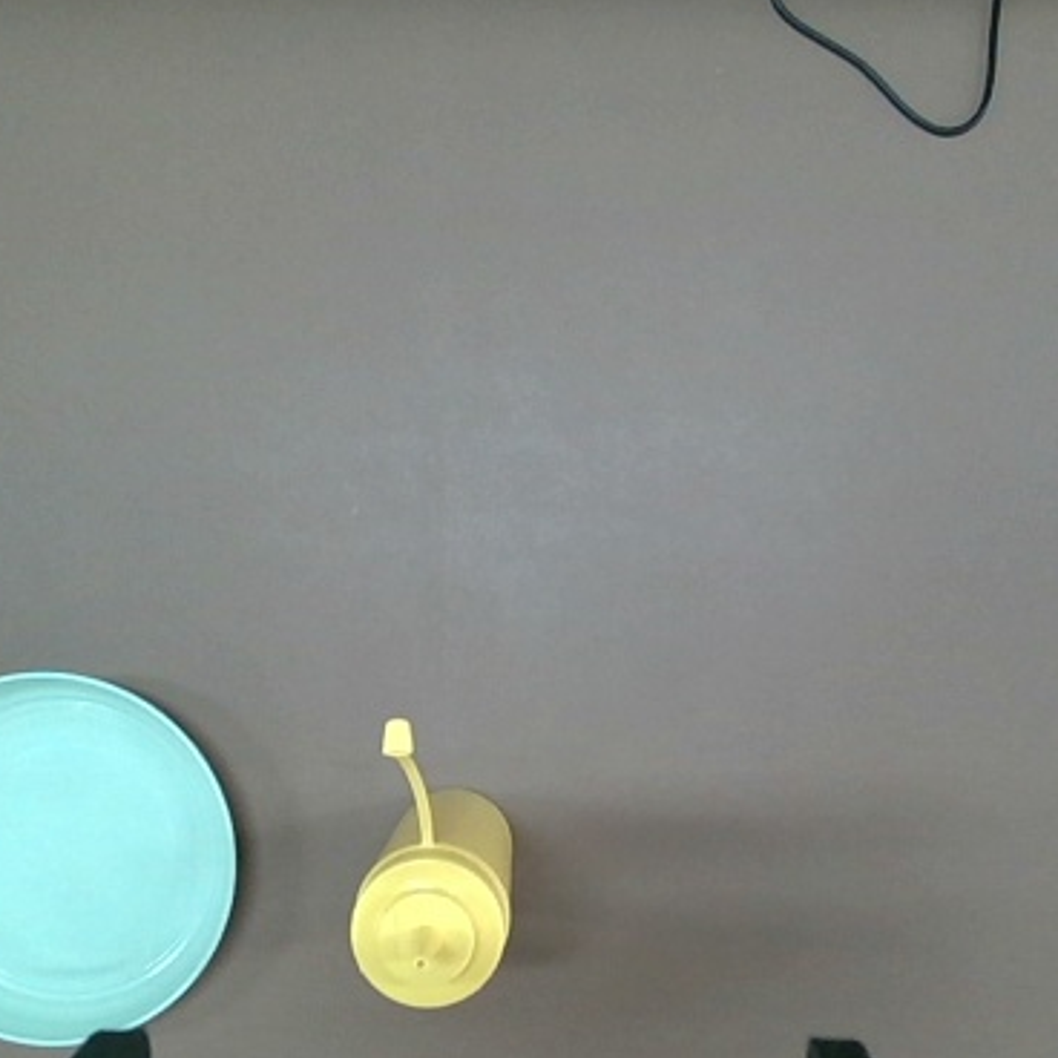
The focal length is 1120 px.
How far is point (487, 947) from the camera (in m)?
0.439
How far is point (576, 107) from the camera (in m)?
0.587
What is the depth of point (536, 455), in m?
0.595
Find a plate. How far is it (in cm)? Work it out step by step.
Pixel: (47, 840)
Endpoints: (47, 674), (47, 1045)
Size in pixels = 1045 - 674 = 371 px
Physical size ≈ 19.7 cm
Distance = focal length × physical size / size in pixels = 1120 × 19.7 / 371 = 59.5 cm
